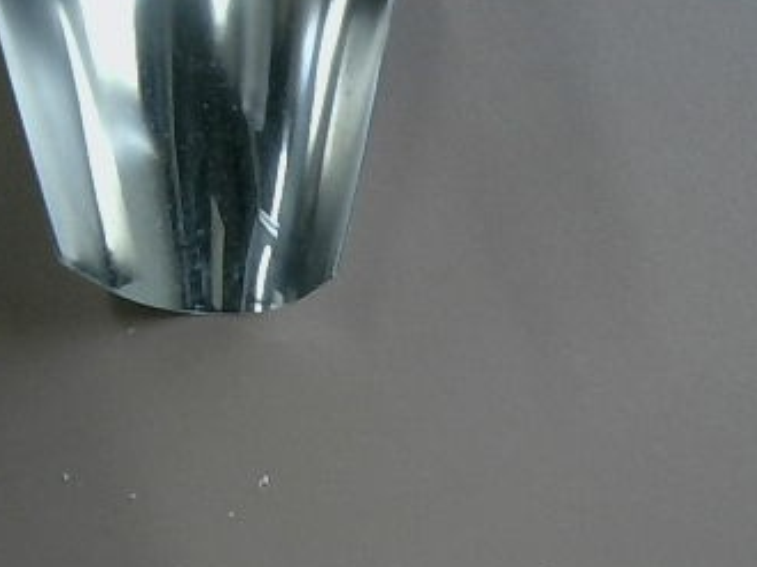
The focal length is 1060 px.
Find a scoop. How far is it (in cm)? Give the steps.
Location: (196, 10)
Endpoints: (14, 87), (375, 87)
Span in pixels = 375 - 14 = 361 px
Physical span ≈ 8.3 cm
Depth = focal length × physical span / span in pixels = 1060 × 8.3 / 361 = 24.4 cm
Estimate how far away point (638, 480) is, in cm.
29.6
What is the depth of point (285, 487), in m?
0.29
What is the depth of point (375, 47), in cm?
25.1
